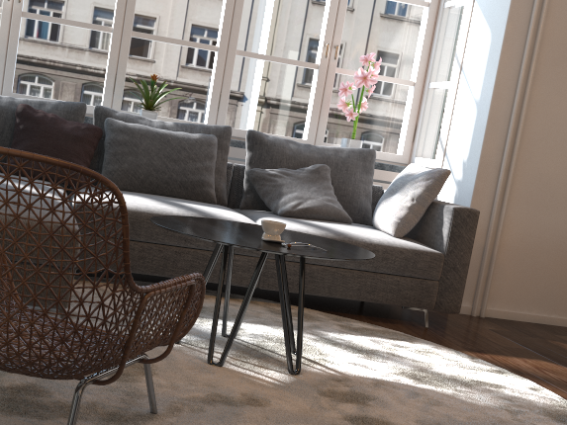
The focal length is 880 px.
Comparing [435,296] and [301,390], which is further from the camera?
[435,296]

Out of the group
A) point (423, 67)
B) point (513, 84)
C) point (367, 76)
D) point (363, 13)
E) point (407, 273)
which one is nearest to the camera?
point (407, 273)

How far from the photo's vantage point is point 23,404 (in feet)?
7.60

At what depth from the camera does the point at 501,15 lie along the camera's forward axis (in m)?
5.25

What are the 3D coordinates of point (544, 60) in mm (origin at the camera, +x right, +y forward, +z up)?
(1499, 5269, 873)

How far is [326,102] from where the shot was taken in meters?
5.93

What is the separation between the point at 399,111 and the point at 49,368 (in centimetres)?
5377

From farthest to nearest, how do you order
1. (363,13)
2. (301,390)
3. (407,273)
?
1. (363,13)
2. (407,273)
3. (301,390)

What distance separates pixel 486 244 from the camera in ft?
17.3

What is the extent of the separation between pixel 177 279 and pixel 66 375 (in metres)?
0.37

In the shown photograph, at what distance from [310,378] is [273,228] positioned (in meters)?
0.55

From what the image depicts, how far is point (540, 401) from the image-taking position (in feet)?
11.2

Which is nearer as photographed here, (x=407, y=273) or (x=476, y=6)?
(x=407, y=273)

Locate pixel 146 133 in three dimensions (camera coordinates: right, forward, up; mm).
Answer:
(-766, 4882, 441)

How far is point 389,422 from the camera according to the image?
2777 mm

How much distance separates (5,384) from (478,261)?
11.4 ft

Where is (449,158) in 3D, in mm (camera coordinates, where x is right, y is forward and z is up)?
(1028, 5596, 332)

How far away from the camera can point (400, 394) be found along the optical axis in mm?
3136

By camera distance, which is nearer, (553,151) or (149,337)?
(149,337)

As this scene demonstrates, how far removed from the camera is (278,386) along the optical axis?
2.95 metres

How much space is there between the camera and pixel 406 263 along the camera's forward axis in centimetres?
455

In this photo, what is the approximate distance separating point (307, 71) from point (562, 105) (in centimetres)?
5087

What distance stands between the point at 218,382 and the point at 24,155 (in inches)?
50.8
